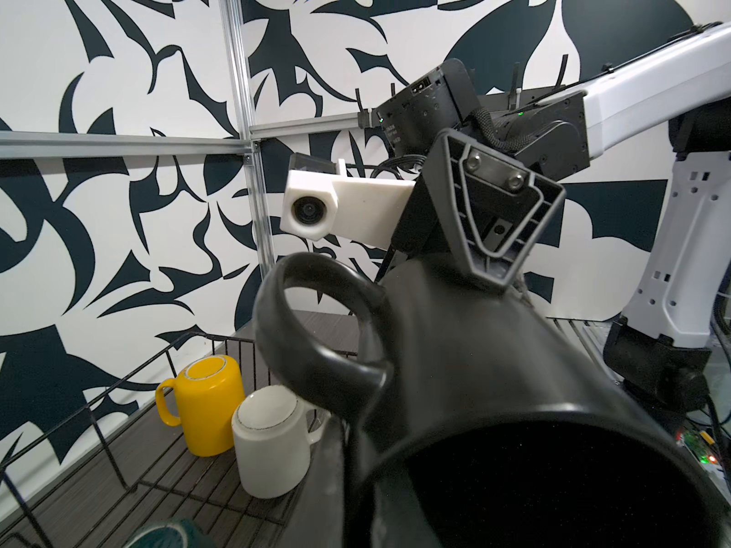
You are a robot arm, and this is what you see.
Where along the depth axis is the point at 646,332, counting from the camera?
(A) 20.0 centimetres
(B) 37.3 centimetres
B
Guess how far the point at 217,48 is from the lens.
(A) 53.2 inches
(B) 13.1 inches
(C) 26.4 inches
C
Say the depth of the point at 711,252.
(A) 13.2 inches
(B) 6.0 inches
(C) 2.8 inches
A
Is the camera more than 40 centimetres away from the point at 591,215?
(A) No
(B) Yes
B
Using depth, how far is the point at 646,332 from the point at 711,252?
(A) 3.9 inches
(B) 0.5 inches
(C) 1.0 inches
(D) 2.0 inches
A
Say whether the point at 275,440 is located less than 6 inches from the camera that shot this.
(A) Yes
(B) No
B
